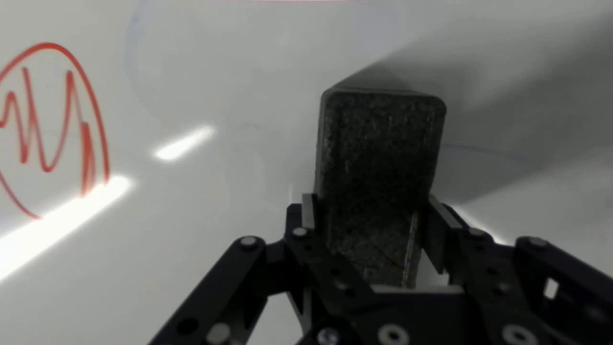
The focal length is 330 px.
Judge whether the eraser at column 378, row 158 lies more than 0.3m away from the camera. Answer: No
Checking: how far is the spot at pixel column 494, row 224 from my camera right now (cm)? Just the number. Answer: 17.4
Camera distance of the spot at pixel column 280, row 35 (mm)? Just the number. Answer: 149
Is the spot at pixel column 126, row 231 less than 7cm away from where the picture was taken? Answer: No
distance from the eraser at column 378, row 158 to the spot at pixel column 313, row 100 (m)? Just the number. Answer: 0.043
